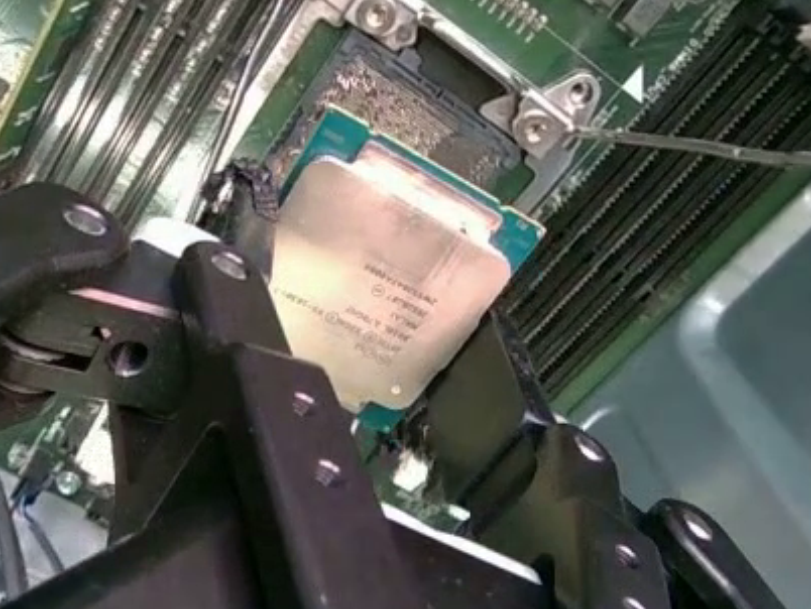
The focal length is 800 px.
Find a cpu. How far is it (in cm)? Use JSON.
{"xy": [394, 283], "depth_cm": 14.8}
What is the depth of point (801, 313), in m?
0.19
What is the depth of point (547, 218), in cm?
20.6
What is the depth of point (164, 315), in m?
0.11
